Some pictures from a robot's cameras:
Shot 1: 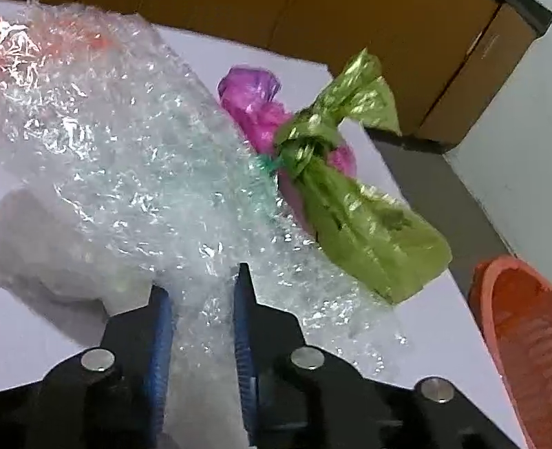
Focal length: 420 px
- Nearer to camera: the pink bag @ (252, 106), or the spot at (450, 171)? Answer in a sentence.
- It looks like the pink bag @ (252, 106) is nearer.
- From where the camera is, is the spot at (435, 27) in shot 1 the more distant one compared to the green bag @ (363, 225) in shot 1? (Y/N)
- Y
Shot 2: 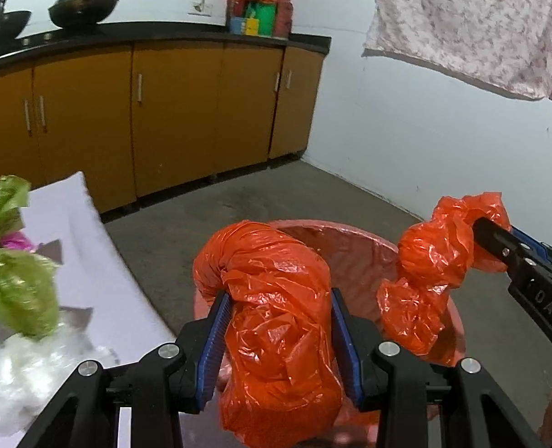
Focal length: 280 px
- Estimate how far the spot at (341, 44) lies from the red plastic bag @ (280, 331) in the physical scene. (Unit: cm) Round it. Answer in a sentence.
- It comes to 172 centimetres.
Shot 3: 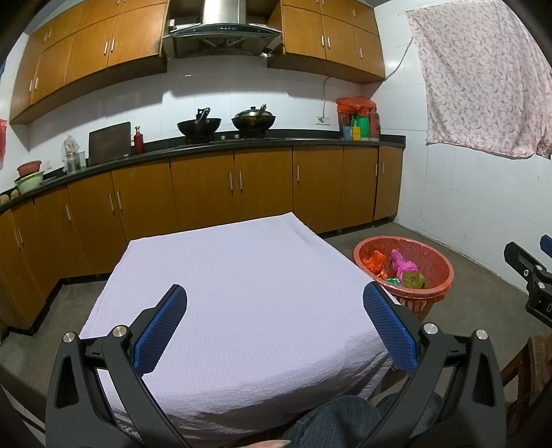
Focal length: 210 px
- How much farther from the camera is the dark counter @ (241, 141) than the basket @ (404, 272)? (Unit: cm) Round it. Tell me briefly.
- Around 71 centimetres, I think.
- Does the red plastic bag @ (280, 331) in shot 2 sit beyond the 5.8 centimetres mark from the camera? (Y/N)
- Y
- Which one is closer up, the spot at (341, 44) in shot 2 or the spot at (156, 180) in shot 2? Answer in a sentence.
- I'd say the spot at (156, 180) in shot 2.
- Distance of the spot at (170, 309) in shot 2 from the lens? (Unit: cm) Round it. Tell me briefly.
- 77 centimetres.
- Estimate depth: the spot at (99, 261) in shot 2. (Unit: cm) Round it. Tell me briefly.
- Around 23 centimetres.
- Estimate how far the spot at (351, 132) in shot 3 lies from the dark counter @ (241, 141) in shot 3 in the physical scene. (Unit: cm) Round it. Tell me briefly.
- Straight line: 116 centimetres.
